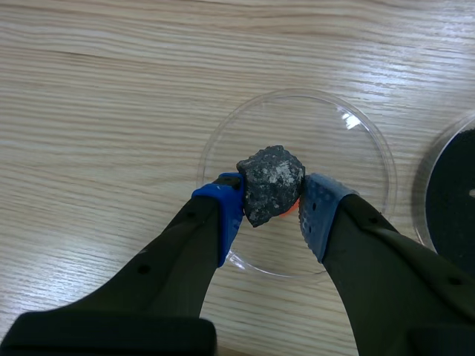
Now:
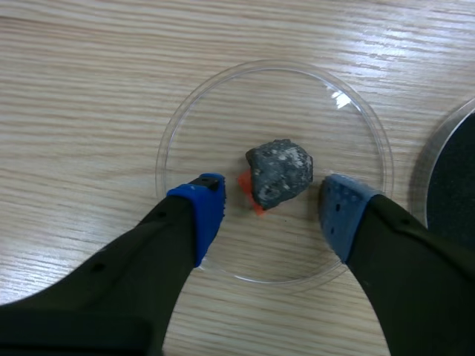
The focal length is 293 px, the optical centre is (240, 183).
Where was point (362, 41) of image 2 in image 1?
[369, 73]
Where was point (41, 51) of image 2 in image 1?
[105, 80]
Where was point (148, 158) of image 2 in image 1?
[189, 167]
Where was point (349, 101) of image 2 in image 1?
[359, 121]
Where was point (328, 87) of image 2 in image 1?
[339, 110]
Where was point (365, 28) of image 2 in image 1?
[371, 62]
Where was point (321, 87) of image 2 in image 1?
[334, 109]
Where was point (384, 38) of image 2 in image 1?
[387, 71]
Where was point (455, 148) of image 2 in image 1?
[449, 160]
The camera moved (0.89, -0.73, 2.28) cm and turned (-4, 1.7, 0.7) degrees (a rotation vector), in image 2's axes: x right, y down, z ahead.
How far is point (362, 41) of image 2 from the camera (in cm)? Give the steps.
In image 1: (369, 73)
Lens distortion: small
Corrected for the turn = (369, 73) rotated by (4, -1.7, -0.7) degrees = (361, 49)
Disparity in y = 49 − 41 = 8 px, too small to triangulate
Depth ≈ 11.3 cm
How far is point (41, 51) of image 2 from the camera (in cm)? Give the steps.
In image 1: (105, 80)
Lens distortion: small
Corrected for the turn = (105, 80) rotated by (4, -1.7, -0.7) degrees = (89, 56)
Disparity in x = 89 − 41 = 48 px
Pixels from centre = 89 − 240 = -151 px
Depth = (focal length × move right − pixels from centre × move ahead) ÷ disparity = (293 × 0.89 − (-151) × 2.28) ÷ 48 = (260.77 − (-344.28)) ÷ 48 = 605.05 ÷ 48 = 12.6 cm
